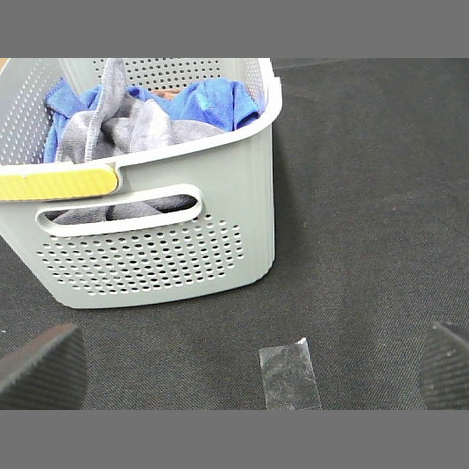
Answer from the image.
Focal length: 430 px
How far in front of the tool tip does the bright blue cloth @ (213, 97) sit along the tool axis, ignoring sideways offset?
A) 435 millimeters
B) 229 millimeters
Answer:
A
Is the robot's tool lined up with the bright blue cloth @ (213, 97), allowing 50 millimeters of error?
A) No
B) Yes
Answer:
A
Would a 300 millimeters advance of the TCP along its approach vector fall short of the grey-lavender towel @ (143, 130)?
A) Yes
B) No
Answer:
A
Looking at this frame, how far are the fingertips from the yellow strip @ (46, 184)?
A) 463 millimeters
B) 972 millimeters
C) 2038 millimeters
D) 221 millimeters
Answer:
D
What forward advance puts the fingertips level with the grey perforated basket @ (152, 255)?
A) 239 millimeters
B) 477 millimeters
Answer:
A
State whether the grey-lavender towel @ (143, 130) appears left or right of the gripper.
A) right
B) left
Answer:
B
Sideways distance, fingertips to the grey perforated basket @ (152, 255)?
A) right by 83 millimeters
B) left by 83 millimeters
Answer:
B
